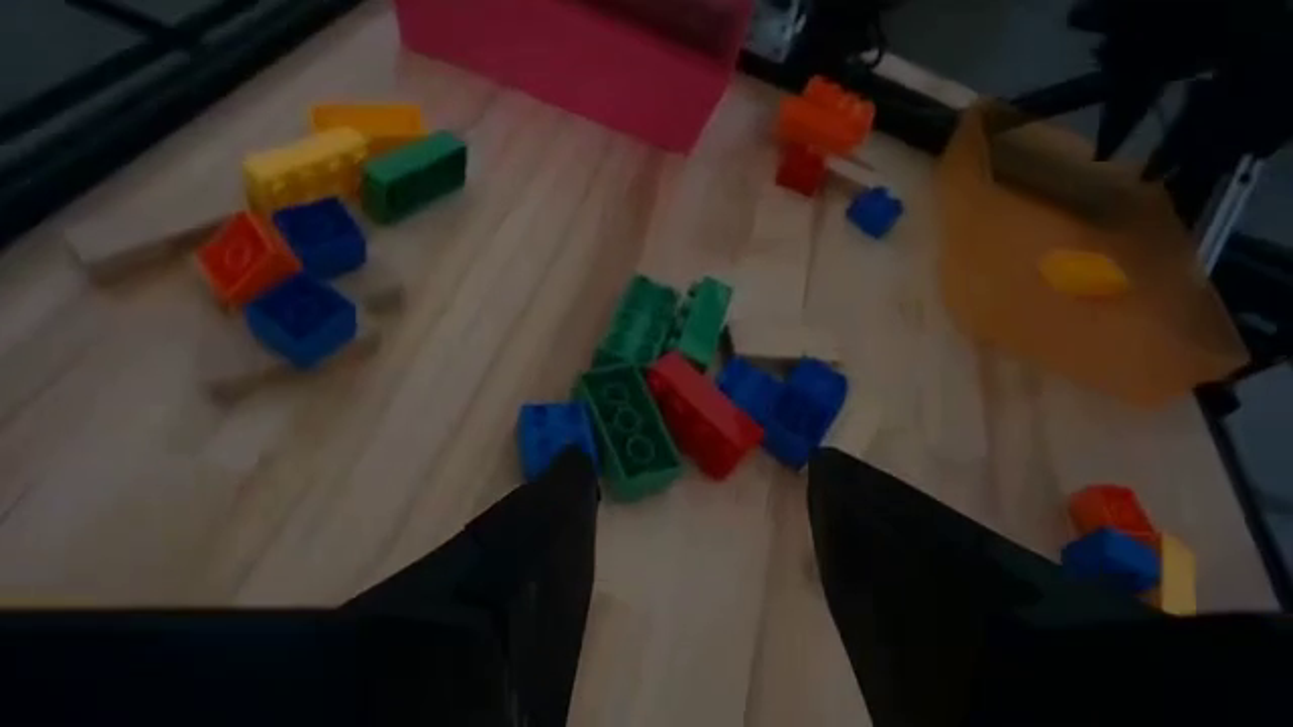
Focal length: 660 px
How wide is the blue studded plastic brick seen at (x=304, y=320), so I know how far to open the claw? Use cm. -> 3.8 cm
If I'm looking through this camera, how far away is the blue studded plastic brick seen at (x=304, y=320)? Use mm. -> 281 mm
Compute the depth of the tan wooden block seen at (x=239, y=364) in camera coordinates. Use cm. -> 28.7 cm
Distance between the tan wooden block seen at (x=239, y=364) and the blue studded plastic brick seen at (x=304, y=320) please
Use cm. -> 3.8 cm
